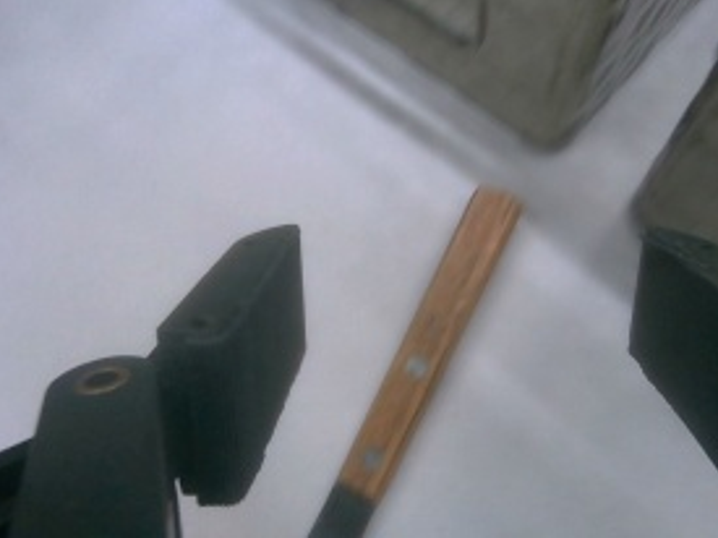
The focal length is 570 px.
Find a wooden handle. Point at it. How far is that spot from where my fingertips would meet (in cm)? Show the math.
Where the fingertips would meet: pixel (461, 258), depth ≈ 11.2 cm
Wooden handle: pixel (492, 212), depth ≈ 18.1 cm
Forward = object depth − fingertip depth = 18.1 − 11.2 = 6.9 cm
Right of the fingertips ≈ 1.5 cm
Down from the fingertips ≈ -1.0 cm
Total distance = √(forward² + right² + down²) = √(6.9² + 1.5² + (-1.0)²) = 7.1 cm
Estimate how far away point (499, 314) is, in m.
0.179
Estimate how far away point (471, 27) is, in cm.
17.6
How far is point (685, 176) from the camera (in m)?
0.156
